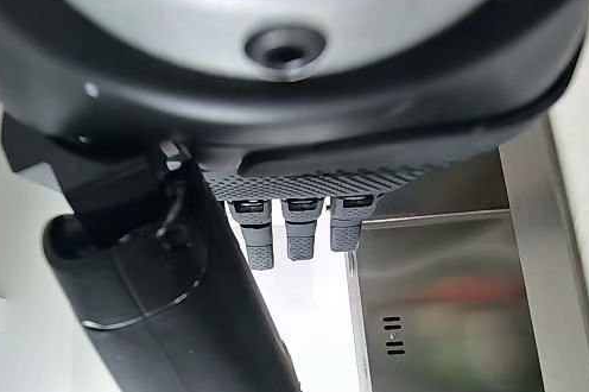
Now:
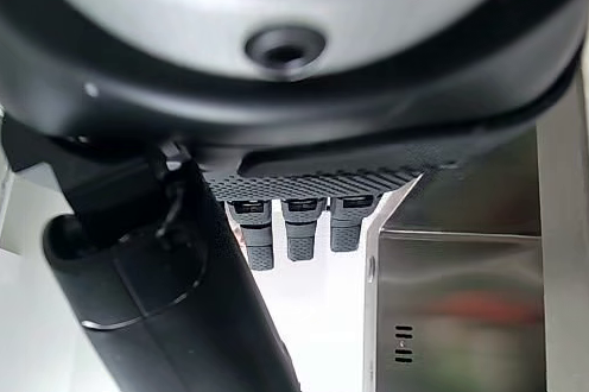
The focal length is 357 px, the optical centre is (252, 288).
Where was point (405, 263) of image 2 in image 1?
[384, 254]
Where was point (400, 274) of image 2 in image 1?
[381, 266]
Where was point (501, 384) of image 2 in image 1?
[498, 364]
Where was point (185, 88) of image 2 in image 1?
on the gripper
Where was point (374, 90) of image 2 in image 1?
on the gripper
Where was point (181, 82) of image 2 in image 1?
on the gripper
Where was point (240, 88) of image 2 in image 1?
on the gripper
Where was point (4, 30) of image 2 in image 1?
on the gripper
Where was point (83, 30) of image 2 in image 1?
on the gripper
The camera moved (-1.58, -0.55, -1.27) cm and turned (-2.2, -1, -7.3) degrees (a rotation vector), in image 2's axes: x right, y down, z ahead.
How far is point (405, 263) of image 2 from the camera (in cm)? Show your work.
Same point in image 1: (384, 254)
Lens distortion: small
Without the rotation = (384, 254) rotated by (2.2, 1, 7.3) degrees = (396, 258)
Parallax in x = 396 - 405 = -9 px, too small to triangulate
Estimated depth ≈ 42.6 cm
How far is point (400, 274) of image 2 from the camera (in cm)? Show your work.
Same point in image 1: (381, 266)
Lens distortion: small
Without the rotation = (381, 266) rotated by (2.2, 1, 7.3) degrees = (391, 269)
Parallax in x = 391 - 400 = -9 px, too small to triangulate
Estimated depth ≈ 42.5 cm
